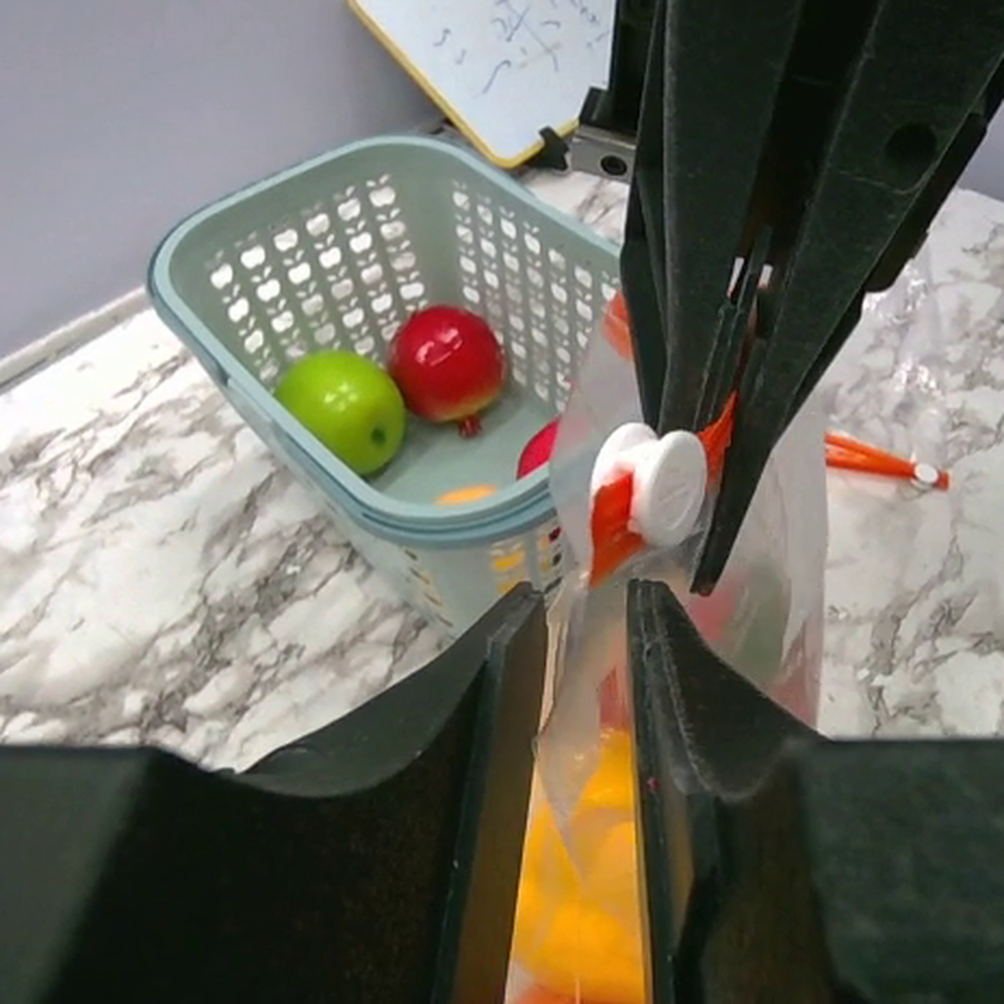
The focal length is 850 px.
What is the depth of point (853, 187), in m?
0.126
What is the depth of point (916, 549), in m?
0.525
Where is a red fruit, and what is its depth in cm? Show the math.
Position in the image: (447, 365)
Edges: (394, 339), (499, 391)
Span in the image = √((499 − 394)² + (391 − 339)²) = 117 px
Physical span ≈ 7.5 cm
Distance = focal length × physical span ÷ span in the image = 850 × 7.5 ÷ 117 = 54.5 cm
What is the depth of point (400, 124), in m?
0.854
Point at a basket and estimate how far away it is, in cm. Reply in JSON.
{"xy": [317, 256], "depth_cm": 51.8}
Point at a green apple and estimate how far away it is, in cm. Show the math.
Position in the image: (337, 391)
Edges: (304, 358), (396, 450)
Span in the image = √((396 − 304)² + (450 − 358)²) = 130 px
Physical span ≈ 7.8 cm
Distance = focal length × physical span ÷ span in the image = 850 × 7.8 ÷ 130 = 51.0 cm
